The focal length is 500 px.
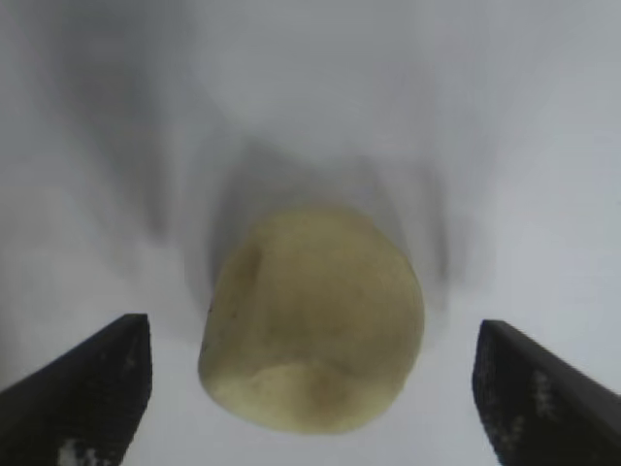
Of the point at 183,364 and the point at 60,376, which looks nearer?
the point at 60,376

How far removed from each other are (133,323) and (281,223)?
48 millimetres

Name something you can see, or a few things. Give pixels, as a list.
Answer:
- egg yolk pastry [312, 321]

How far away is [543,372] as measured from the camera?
94 millimetres

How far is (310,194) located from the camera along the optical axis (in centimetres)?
14.8

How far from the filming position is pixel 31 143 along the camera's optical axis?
0.496ft

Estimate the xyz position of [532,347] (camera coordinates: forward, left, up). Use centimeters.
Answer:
(10.4, -4.6, -2.5)

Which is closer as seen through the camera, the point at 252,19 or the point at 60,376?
the point at 60,376

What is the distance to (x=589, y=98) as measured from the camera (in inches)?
5.33

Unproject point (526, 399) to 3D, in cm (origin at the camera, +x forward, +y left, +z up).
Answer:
(9.8, -4.2, -3.4)

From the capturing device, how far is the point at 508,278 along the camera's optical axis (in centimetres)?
14.9

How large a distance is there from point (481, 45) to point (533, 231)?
0.054 metres

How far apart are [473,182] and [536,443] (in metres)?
0.072

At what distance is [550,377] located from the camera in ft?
0.303

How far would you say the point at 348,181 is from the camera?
0.479 ft

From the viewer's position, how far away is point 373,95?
0.139 meters

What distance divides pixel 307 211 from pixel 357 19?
0.053 m
